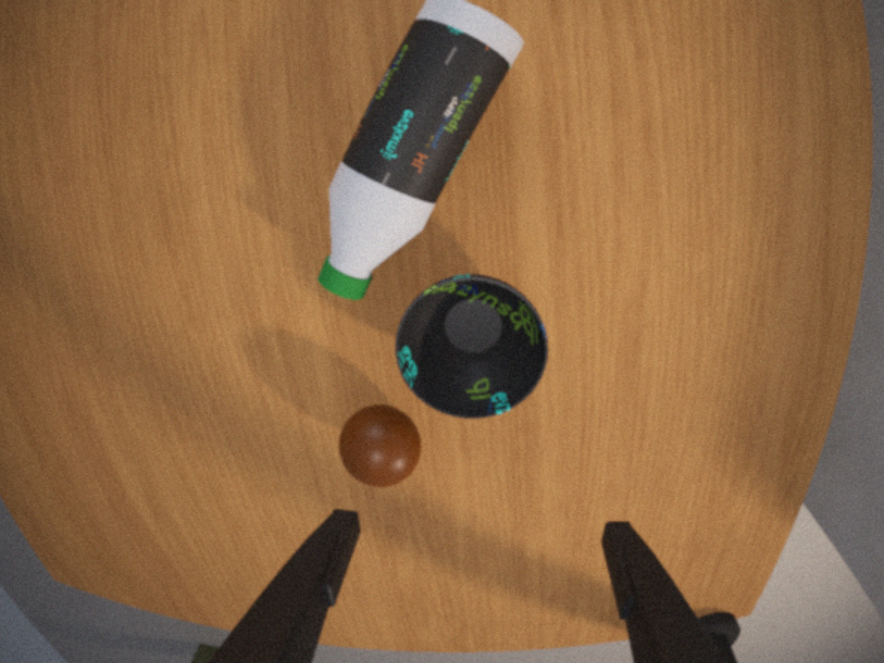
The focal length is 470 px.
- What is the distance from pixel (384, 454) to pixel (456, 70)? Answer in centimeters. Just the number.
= 22.1
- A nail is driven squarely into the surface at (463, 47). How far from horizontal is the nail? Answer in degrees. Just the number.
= 78
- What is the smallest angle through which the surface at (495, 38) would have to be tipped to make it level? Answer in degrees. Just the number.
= 35
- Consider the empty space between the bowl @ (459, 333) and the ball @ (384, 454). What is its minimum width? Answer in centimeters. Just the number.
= 2.9
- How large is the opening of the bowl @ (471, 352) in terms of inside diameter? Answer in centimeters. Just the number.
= 8.3
